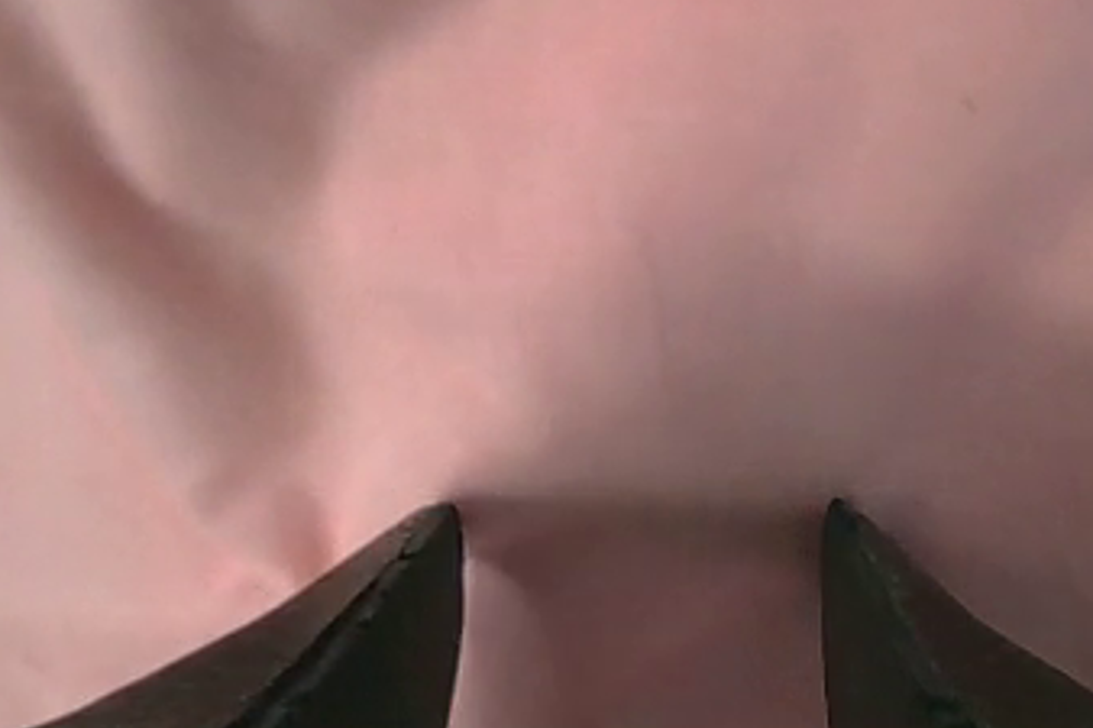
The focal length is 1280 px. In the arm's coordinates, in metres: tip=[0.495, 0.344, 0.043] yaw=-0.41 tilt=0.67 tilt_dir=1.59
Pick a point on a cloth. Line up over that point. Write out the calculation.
Cloth: pixel (250, 82)
Going straight down, the gripper lands at: (640, 535)
Gap right in the image: about -0.042 m
Gap up in the image: about 0.052 m
Image right, in the arm's axes = (cos(yaw), sin(yaw)) = (cos(-0.41), sin(-0.41)) = (0.917, -0.399)
Image up, in the arm's axes = (-sin(yaw), cos(yaw)) = (0.399, 0.917)
Move = gap right * image right + gap up * image up = -0.042 * (0.917, -0.399) + 0.052 * (0.399, 0.917) = (-0.018, 0.064) m
New position = tip + move = (0.495, 0.344) + (-0.018, 0.064) = (0.477, 0.408) m
Length of the move = sqrt((-0.018)^2 + 0.064^2) = 0.066 m
Lined up already (within 0.02 m)? 0.066 >= 0.02, so no
